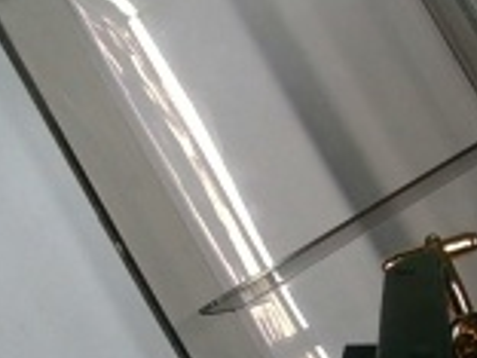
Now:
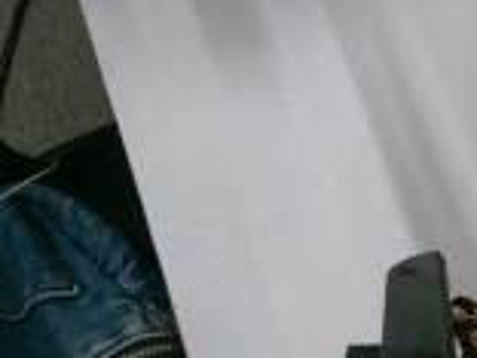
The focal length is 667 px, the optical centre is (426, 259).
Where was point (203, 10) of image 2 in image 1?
out of view
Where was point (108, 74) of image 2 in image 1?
out of view
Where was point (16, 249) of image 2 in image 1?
out of view
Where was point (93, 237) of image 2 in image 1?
out of view
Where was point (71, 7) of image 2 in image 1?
out of view
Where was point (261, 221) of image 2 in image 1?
out of view
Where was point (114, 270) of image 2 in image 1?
out of view
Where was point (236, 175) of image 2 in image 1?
out of view
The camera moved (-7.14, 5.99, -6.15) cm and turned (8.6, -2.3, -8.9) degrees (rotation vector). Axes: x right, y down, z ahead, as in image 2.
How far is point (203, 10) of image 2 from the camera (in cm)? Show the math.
Match in image 1: out of view, so can't triangulate
Depth by eye ≈ 26.7 cm
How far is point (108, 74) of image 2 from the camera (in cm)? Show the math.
Match in image 1: out of view, so can't triangulate
Depth by eye ≈ 26.4 cm
